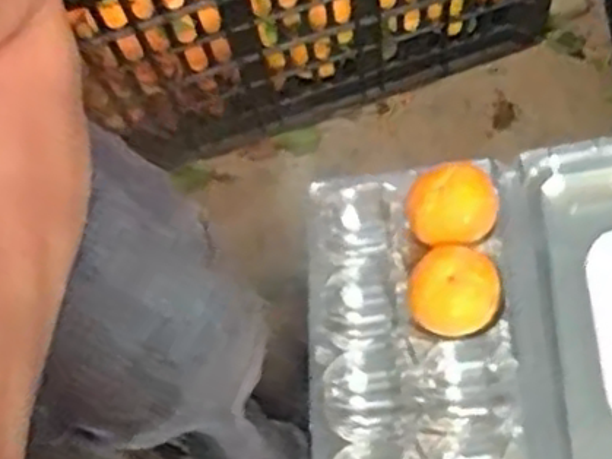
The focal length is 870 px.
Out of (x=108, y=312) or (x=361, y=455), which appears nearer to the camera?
(x=108, y=312)

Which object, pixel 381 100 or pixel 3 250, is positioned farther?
pixel 381 100

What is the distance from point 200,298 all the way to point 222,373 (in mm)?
46

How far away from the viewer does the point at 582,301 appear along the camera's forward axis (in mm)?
573

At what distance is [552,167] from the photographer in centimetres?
58.8

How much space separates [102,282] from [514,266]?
0.328 meters

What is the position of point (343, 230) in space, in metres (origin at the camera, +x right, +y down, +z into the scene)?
(0.028, 0.001, 0.635)

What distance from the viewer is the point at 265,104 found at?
0.877 metres

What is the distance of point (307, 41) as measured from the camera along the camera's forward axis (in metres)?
0.776

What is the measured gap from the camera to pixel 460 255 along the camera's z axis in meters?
0.555

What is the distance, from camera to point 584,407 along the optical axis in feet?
1.786

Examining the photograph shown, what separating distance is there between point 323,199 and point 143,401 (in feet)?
0.927

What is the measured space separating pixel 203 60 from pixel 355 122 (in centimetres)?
18.7

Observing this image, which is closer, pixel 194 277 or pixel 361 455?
pixel 194 277

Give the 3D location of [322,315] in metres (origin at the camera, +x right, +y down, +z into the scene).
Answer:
(0.012, 0.060, 0.606)

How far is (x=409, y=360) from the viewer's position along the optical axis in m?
0.554

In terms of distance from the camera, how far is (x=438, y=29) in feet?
2.721

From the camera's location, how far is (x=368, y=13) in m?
0.759

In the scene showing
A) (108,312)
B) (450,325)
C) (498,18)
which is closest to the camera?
(108,312)

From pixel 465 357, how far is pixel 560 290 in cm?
8.1

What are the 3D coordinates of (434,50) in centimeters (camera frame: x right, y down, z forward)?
(12.8, -17.8, 86.3)

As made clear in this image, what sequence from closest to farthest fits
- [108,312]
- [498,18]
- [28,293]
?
[28,293], [108,312], [498,18]

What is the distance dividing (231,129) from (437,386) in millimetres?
400
